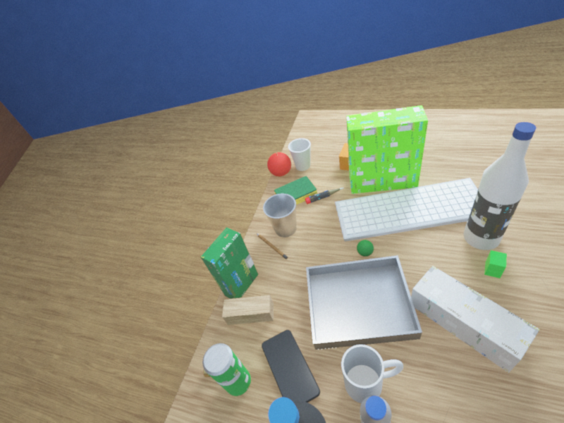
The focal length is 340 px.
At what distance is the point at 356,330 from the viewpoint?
692mm

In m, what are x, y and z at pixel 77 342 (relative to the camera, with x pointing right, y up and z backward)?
(-1.087, -0.700, -1.811)

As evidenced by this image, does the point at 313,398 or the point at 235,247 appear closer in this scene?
the point at 313,398

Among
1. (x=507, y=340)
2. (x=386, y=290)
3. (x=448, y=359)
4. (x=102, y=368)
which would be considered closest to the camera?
(x=507, y=340)

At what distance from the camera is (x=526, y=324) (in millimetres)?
583

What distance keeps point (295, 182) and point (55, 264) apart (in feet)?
6.635

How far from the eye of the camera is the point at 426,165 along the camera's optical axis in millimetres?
974

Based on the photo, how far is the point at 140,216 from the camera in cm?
239.9

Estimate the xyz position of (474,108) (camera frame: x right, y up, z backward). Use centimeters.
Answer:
(142.3, 76.5, -251.9)

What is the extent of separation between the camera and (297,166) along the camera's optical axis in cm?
104.6

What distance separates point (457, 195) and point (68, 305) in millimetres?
2118

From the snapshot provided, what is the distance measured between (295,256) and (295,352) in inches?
9.35

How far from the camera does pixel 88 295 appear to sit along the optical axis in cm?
201.0

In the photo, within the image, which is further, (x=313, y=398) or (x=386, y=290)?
(x=386, y=290)

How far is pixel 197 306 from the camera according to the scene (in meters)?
1.827

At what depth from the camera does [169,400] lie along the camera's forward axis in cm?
153.0

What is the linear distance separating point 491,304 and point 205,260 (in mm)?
543
